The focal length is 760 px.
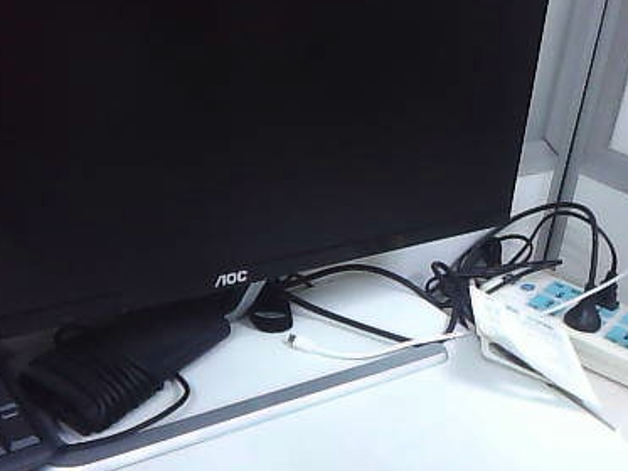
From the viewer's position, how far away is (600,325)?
2.396ft

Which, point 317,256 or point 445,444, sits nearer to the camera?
point 445,444

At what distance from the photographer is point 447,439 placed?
1.749 feet

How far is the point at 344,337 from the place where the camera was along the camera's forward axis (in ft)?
2.110

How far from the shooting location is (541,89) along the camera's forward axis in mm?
829

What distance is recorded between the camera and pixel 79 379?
1.710 ft

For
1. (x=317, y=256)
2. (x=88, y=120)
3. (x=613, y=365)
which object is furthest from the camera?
(x=613, y=365)

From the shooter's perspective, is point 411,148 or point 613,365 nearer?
point 411,148

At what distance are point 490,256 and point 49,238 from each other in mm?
497

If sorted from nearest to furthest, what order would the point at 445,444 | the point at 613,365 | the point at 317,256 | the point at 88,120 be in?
the point at 88,120
the point at 445,444
the point at 317,256
the point at 613,365

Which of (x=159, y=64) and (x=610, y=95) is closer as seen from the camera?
(x=159, y=64)

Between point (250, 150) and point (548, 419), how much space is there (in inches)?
11.70

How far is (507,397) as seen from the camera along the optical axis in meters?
0.582

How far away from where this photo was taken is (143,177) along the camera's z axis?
0.473m

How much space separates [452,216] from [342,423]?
0.199 metres

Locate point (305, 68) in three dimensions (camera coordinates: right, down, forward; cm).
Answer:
(-0.5, -10.6, 49.8)

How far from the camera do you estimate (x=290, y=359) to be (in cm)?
61.1

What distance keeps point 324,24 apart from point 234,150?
0.317ft

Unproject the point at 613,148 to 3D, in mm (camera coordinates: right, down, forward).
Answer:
(326, -95, 818)

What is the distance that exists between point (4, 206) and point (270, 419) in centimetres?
22.6

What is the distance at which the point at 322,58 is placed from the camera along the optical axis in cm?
50.0

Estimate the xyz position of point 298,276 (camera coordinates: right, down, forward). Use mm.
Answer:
(-14, 38, 705)

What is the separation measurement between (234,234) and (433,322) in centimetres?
23.2
